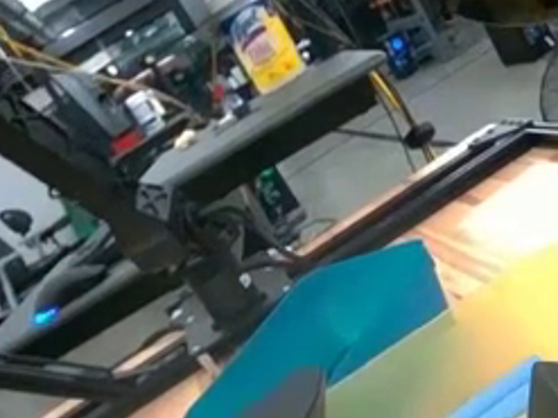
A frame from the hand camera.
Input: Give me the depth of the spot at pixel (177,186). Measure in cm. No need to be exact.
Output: Around 106 cm.
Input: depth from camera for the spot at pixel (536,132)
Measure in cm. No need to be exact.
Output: Depth: 77 cm.
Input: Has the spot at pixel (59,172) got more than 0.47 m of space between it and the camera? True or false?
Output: true
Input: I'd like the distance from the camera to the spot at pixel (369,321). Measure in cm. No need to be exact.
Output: Roughly 58 cm.
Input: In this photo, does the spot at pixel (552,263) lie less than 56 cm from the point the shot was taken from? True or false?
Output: true
